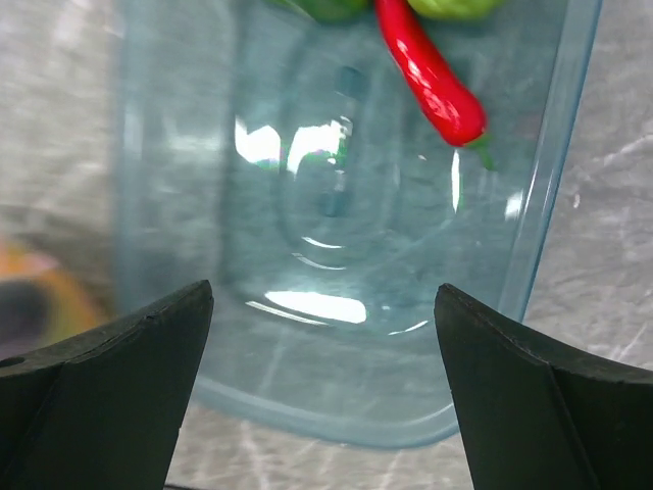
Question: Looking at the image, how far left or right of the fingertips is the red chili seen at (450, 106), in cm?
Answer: It comes to 7.4 cm to the right.

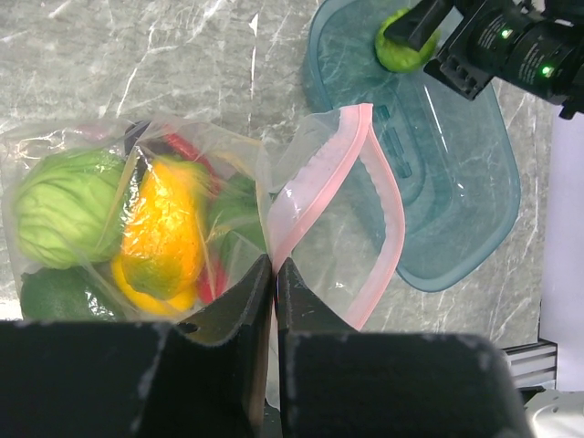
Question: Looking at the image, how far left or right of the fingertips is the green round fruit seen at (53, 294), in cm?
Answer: It comes to 17.7 cm to the left.

